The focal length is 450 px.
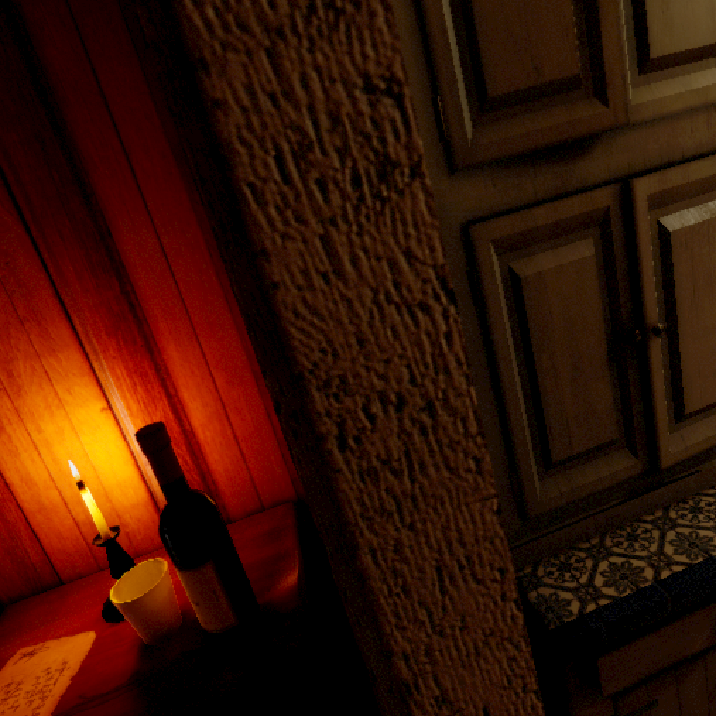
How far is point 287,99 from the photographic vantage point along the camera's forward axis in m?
0.48

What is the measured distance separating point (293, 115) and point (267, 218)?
0.37ft

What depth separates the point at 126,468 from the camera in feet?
4.11

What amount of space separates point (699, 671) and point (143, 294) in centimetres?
145

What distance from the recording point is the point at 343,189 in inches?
20.1

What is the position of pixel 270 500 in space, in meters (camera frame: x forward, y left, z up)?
(1.36, 0.25, -0.41)

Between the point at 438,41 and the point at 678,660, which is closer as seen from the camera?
the point at 438,41

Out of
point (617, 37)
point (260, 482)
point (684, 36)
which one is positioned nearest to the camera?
point (617, 37)

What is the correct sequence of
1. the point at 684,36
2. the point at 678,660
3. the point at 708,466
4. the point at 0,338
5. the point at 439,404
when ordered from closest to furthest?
the point at 439,404 < the point at 684,36 < the point at 678,660 < the point at 708,466 < the point at 0,338

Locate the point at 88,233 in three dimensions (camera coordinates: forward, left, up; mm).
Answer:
(1080, 636, 297)

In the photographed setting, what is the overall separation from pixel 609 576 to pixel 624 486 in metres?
0.19

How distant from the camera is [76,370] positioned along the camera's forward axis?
116 centimetres

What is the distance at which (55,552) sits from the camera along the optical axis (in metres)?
1.28

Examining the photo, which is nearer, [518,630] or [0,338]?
[518,630]

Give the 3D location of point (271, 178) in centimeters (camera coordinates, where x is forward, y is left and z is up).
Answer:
(49, 9, 20)

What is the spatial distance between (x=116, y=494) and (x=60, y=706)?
1.50ft

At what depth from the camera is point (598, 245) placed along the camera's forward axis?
787 millimetres

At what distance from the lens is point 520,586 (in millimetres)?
888

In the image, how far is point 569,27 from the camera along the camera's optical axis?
641mm

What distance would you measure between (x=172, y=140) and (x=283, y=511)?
1005 mm

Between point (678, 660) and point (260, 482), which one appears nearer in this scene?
point (678, 660)

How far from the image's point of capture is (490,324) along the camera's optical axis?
78 cm

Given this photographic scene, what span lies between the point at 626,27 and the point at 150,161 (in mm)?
1003
